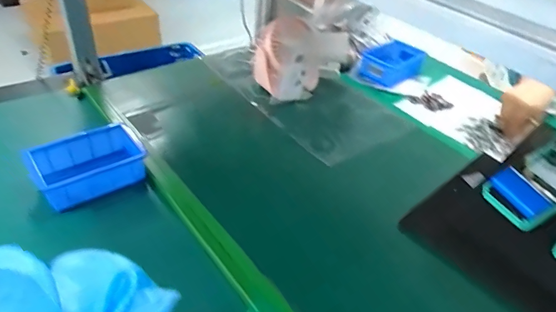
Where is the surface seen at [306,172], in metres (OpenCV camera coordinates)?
(0.052, 0.031, 0.751)

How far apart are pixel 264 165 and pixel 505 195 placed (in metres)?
0.385

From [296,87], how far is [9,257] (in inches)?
23.24

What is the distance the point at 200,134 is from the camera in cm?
74.1

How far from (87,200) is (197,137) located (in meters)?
0.224

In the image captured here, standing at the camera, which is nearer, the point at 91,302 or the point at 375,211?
the point at 91,302

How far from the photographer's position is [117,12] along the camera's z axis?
191.1 cm

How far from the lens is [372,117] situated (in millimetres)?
781

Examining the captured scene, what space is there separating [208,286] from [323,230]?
32.8 cm

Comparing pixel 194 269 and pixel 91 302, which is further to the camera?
pixel 194 269

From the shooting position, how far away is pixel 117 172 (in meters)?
0.563

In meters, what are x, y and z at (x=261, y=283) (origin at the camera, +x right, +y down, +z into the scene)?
(-0.020, 0.157, 0.506)

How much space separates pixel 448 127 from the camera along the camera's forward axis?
82.2 centimetres

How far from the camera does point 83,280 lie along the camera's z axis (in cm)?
27.7

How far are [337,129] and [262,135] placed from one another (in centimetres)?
14.2

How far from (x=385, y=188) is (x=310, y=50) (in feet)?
0.961

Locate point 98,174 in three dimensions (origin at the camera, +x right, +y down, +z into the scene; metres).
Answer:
(-0.237, 0.024, 0.545)

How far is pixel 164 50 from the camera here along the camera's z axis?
121.9 centimetres

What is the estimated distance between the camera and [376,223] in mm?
790

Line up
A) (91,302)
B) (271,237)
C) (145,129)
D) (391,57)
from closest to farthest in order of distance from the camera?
(91,302) → (145,129) → (271,237) → (391,57)

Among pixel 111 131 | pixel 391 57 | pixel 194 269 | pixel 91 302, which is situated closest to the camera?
pixel 91 302

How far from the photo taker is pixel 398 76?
97.7cm

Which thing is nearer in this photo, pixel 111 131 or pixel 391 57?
pixel 111 131
